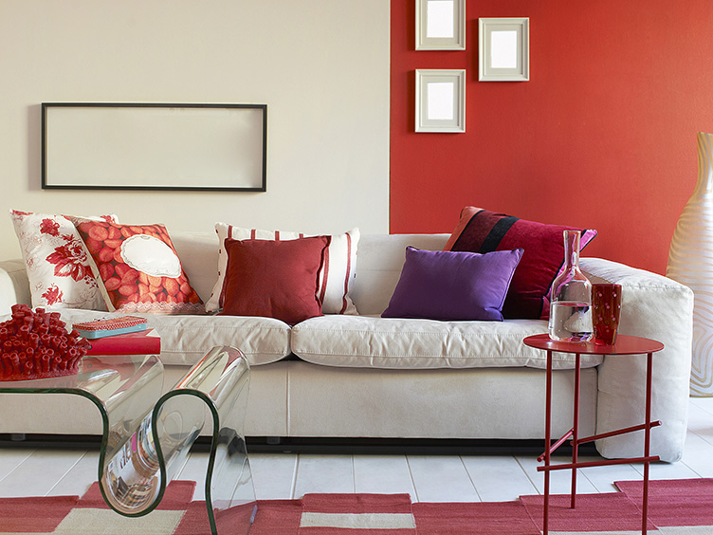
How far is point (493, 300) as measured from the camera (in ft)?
8.65

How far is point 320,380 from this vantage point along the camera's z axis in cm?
242

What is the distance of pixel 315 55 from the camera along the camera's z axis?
147 inches

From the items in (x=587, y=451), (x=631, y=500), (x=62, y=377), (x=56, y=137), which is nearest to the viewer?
(x=62, y=377)

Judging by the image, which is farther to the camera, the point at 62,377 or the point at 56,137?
the point at 56,137

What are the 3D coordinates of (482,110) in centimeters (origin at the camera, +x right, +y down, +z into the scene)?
(66, -82, 374)

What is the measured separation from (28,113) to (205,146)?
0.95 m

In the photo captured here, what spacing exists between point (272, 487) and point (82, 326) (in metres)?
0.78

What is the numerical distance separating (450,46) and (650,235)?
56.6 inches

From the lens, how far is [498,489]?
2.14m

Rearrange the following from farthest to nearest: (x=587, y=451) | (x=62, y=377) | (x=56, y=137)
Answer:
1. (x=56, y=137)
2. (x=587, y=451)
3. (x=62, y=377)

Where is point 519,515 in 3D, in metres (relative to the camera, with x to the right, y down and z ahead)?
(0.44, 0.68, 1.95)

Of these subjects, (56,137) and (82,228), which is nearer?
(82,228)

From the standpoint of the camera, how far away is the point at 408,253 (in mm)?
2892

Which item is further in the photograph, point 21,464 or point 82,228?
point 82,228

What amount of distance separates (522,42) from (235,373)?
2749mm

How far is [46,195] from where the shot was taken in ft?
12.3

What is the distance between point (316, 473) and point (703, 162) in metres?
2.37

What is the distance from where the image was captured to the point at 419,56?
3720mm

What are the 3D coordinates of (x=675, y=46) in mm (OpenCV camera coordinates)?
(1651, -1146, 3708)

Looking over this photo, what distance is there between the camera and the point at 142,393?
1.61 metres

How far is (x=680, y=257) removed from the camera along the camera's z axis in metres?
3.38

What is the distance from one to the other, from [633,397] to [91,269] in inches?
83.4
